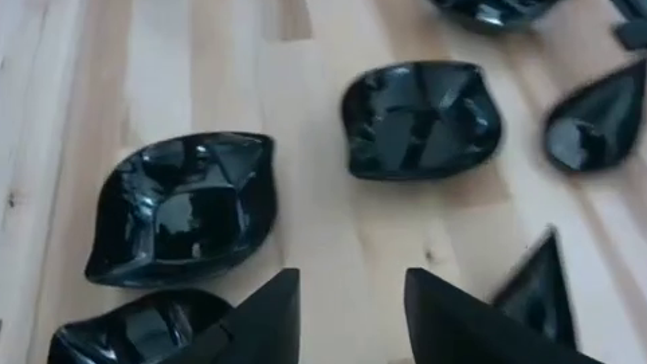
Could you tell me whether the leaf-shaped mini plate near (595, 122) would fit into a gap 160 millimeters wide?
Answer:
Yes
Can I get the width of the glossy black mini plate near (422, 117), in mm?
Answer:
87 millimeters
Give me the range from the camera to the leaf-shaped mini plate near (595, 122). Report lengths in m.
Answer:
0.254 meters
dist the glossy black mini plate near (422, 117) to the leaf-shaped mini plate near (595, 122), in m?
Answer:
0.105 meters
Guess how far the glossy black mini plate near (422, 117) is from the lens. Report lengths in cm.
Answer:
24.7 centimeters
